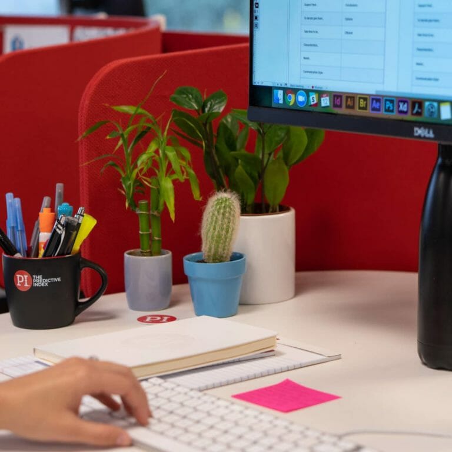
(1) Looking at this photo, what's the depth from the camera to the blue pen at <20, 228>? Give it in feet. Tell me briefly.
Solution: Around 5.3 feet.
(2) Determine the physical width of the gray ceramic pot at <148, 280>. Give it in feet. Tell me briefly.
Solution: Looks like 0.2 feet.
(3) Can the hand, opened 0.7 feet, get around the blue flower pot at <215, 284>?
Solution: Yes
